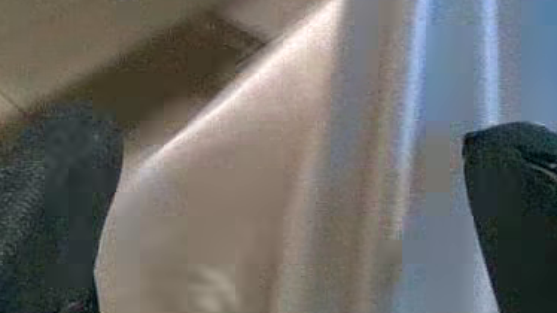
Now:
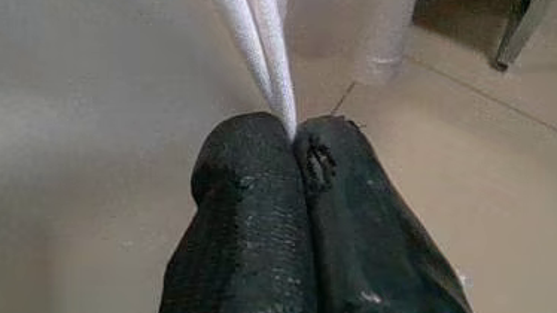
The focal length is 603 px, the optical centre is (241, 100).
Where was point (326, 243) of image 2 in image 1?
on the gripper
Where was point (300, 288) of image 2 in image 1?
on the gripper
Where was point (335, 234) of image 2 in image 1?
on the gripper
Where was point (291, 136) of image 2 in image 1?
on the gripper
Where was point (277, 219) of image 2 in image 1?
on the gripper
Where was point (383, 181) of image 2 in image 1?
on the gripper
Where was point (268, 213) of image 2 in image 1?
on the gripper
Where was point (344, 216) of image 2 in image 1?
on the gripper
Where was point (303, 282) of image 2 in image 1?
on the gripper
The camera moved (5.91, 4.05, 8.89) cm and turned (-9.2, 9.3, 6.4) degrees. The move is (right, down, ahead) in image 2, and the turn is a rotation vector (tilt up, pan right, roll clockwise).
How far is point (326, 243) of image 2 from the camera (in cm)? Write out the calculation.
Match in image 1: it moves with the camera, so can't triangulate
Depth ≈ 6.5 cm
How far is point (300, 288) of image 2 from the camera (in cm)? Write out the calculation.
Match in image 1: it moves with the camera, so can't triangulate
Depth ≈ 6.0 cm
